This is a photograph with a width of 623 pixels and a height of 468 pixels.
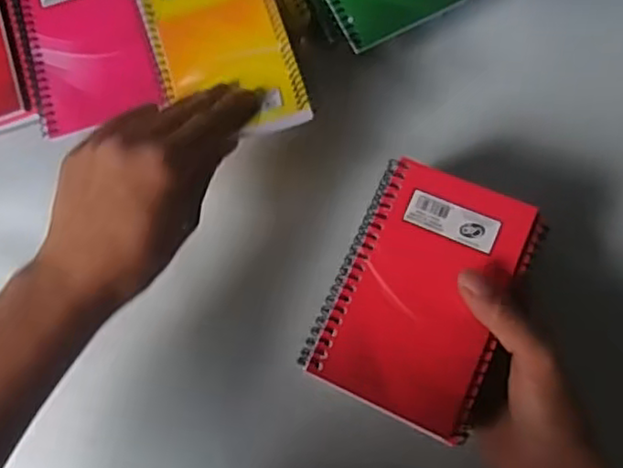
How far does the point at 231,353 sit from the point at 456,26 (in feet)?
0.889

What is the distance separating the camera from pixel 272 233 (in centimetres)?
45.1

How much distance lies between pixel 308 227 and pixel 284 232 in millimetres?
16

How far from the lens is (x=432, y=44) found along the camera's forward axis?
45.5cm

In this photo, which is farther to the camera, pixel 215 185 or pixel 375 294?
pixel 215 185

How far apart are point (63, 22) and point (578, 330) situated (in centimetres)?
40.6

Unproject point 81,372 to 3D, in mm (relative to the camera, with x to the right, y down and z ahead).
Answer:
(-145, 87, 432)

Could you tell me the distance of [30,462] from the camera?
1.389 feet

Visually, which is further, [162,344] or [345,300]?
[162,344]

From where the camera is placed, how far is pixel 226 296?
1.459 ft

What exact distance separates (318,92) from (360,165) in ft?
0.190

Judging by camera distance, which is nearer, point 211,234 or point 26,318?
point 26,318

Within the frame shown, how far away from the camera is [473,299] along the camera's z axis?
13.25 inches

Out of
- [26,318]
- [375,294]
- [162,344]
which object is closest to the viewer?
[26,318]

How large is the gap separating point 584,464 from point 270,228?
0.232 meters

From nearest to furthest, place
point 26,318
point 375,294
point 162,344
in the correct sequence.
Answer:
point 26,318 < point 375,294 < point 162,344

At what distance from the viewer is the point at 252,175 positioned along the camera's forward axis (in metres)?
0.452

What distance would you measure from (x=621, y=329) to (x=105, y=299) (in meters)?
0.320

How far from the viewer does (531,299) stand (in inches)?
14.98

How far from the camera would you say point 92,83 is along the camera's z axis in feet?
1.453

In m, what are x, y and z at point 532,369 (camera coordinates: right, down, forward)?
(0.109, 0.066, 0.331)

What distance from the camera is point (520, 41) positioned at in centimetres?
44.7

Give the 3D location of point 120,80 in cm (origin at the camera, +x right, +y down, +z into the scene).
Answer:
(-12.7, -10.2, 43.8)
